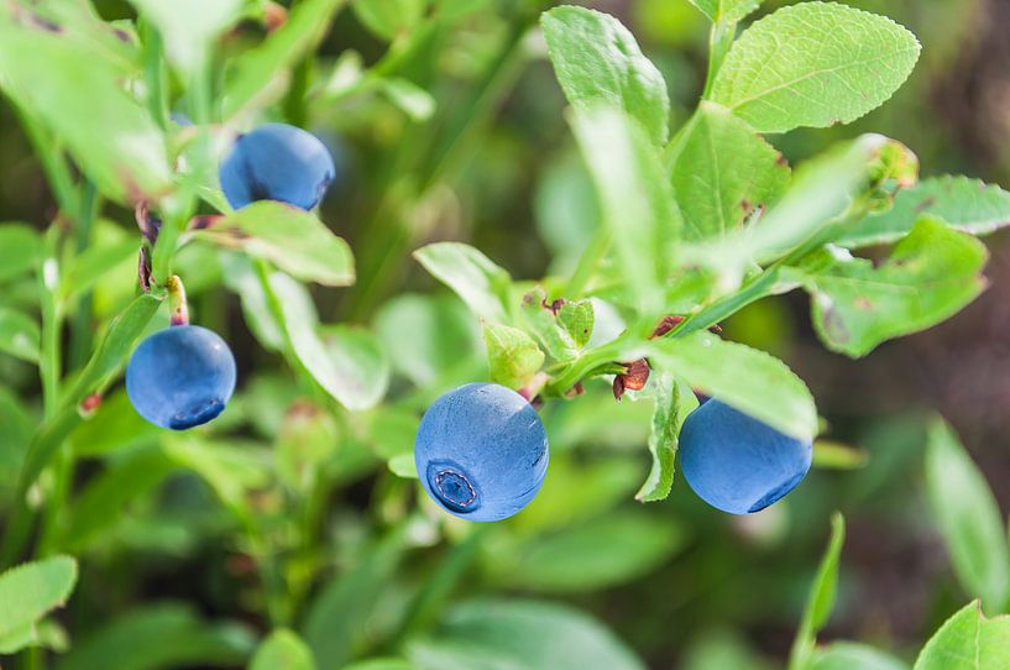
Report the point-to-point distance between the blueberry at (481, 453) and the green leaf at (800, 209). A rough figure will do. Say it as you would aloud. Three centimetres.
